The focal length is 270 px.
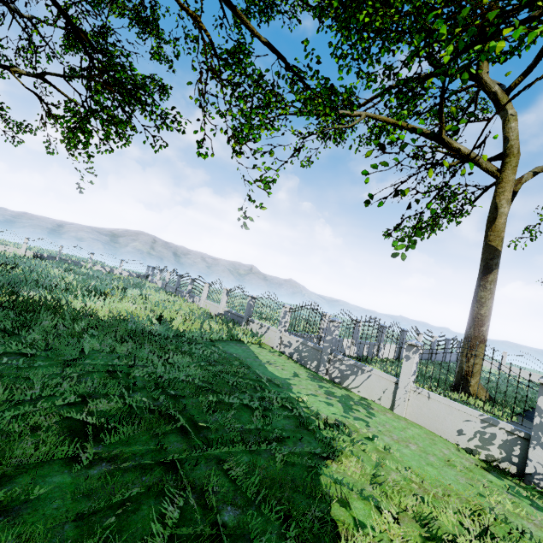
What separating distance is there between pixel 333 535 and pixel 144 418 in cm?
332

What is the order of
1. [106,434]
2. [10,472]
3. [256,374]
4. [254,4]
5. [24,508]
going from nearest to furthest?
[24,508], [10,472], [106,434], [256,374], [254,4]

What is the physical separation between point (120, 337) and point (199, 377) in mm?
3716

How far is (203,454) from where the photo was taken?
4.41 meters

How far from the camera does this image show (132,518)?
3047 mm

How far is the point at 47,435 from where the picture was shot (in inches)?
155

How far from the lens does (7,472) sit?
3.23 metres

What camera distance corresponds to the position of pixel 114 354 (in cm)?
785

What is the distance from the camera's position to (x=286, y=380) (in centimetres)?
915

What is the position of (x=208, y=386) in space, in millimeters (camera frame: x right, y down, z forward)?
(-1628, 2953, 7035)

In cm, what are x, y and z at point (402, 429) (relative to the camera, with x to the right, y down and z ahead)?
(353, 427, 737)

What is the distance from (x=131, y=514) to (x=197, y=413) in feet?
8.48

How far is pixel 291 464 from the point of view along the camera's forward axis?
4691 millimetres

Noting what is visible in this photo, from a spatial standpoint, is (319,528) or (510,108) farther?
(510,108)

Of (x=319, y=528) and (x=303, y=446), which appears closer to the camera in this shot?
(x=319, y=528)

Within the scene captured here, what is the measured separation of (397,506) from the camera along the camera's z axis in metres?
4.27

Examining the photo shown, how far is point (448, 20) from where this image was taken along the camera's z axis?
761 cm

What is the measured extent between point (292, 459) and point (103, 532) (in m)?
2.98

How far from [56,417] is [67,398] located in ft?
2.40

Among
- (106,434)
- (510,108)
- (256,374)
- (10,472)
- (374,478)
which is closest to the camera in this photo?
(10,472)

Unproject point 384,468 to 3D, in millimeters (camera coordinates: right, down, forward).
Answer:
(2180, 3803, 5273)

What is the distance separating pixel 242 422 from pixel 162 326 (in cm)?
720

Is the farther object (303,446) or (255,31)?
(255,31)
